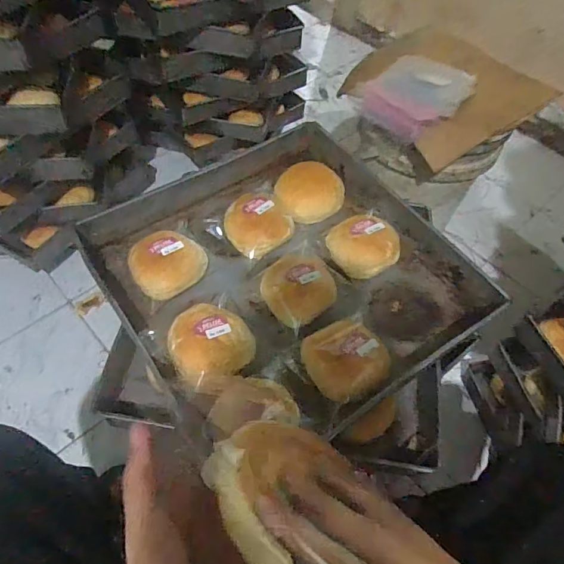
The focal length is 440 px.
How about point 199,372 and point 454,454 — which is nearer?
point 199,372

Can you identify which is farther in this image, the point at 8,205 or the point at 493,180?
the point at 493,180

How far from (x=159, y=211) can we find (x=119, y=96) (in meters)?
0.508

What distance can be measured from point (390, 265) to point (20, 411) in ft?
2.539

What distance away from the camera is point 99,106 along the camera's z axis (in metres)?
0.915

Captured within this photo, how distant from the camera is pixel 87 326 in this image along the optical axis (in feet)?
3.189

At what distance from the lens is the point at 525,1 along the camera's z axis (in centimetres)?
125.8

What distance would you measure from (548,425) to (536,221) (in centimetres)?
72.1

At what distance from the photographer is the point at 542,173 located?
52.59 inches

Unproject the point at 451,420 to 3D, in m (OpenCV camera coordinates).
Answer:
(0.369, 0.301, 0.950)

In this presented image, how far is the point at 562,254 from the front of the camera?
117.6cm

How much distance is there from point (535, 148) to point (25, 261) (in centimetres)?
148.8

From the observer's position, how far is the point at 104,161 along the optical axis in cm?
98.1

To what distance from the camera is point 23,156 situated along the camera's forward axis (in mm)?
862

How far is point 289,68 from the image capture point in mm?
1139

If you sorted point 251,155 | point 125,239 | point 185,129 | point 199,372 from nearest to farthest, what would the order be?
point 199,372, point 125,239, point 251,155, point 185,129

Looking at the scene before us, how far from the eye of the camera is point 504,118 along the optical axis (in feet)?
2.648

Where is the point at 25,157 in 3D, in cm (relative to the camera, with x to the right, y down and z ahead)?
(-50.8, -24.6, 86.6)

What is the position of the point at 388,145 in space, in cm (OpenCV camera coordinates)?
(20.9, -26.8, 85.7)

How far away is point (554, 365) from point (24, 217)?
104.6cm

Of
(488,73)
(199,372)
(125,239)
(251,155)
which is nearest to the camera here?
(199,372)

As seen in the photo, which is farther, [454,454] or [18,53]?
[454,454]

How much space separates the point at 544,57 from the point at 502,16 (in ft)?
0.595
